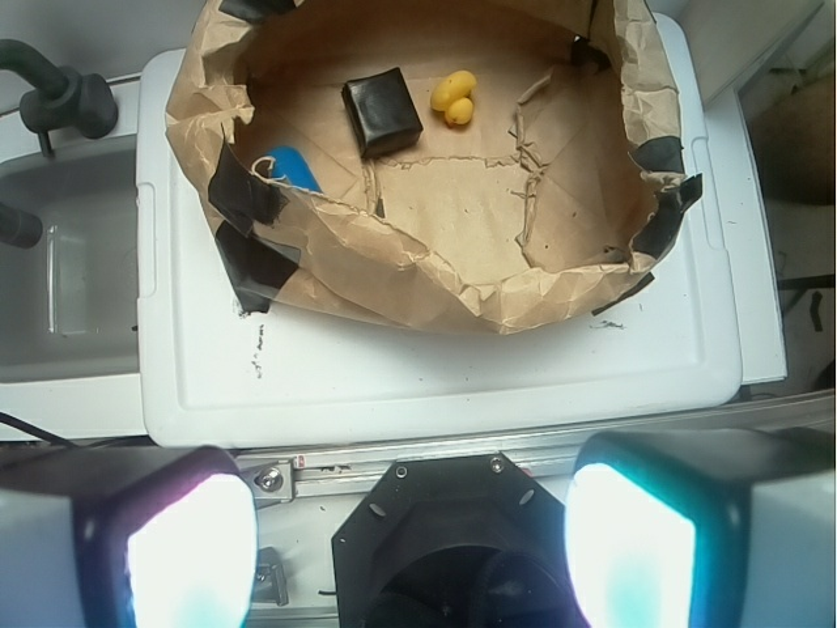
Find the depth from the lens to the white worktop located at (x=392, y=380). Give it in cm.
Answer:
28.3 centimeters
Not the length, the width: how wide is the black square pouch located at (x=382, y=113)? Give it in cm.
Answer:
4.3 centimeters
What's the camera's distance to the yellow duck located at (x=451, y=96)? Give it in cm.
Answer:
28.5 centimeters
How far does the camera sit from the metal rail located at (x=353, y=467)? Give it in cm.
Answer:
27.9 centimeters
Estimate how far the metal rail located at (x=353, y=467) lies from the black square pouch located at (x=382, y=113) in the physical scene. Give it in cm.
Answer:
23.2 centimeters
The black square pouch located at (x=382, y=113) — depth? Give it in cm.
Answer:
27.9 centimeters
